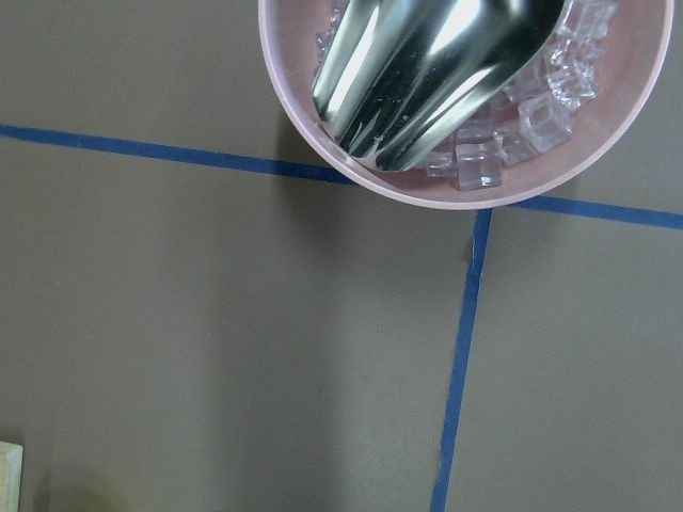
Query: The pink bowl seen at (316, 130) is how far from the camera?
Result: About 26.3 cm.
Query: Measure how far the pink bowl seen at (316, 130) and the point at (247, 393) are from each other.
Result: About 19.8 cm.
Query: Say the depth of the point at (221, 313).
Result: About 35.4 cm.
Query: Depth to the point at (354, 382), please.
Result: About 34.9 cm.
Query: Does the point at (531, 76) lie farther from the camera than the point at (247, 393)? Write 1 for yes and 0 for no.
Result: 0
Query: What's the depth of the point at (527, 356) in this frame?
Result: About 34.0 cm.
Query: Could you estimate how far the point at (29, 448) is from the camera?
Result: About 36.9 cm.
